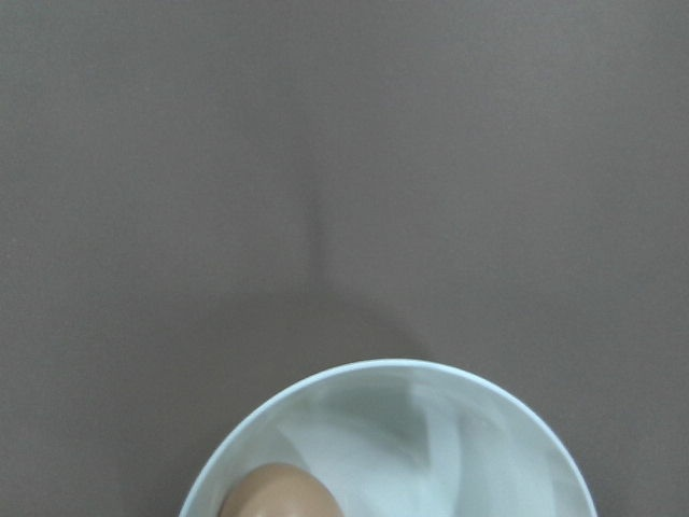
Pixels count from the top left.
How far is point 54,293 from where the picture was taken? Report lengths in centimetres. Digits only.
17.8

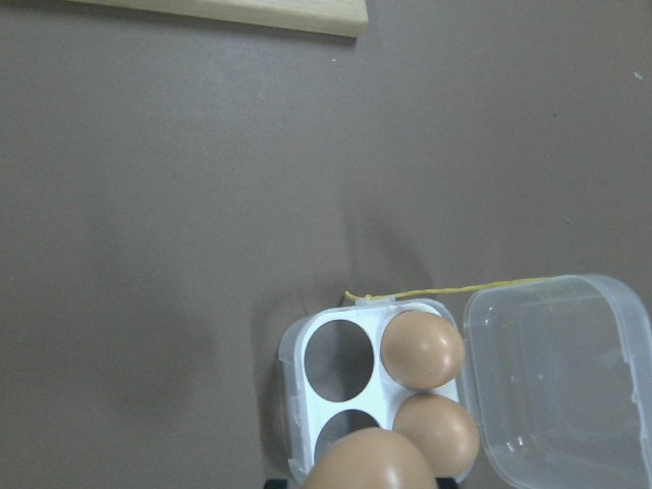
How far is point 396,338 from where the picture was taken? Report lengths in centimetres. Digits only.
25.5

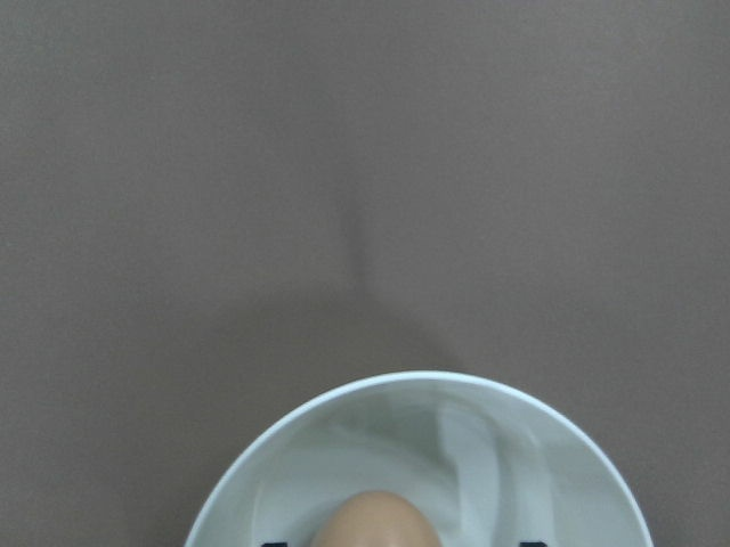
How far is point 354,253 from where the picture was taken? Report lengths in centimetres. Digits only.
17.9

